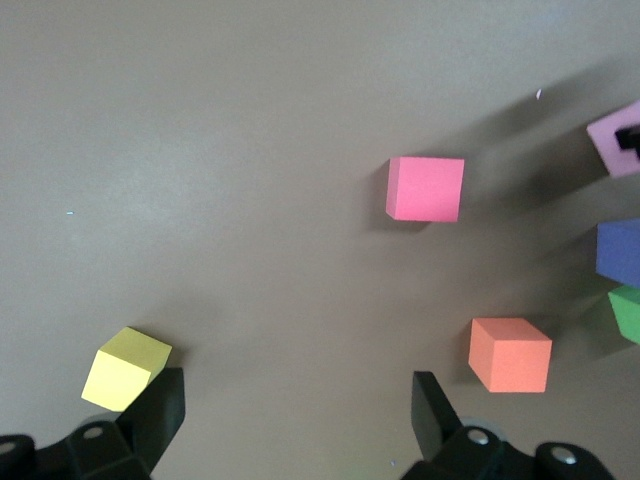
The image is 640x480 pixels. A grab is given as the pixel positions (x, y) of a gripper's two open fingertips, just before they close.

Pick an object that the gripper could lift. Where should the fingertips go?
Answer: [[97, 344], [150, 386]]

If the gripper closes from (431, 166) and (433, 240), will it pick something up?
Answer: No

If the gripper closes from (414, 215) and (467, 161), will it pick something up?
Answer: No

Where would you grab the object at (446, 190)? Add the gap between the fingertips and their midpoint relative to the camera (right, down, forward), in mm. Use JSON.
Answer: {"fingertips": [[415, 228], [419, 144]], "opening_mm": 85, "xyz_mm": [96, -58, 394]}

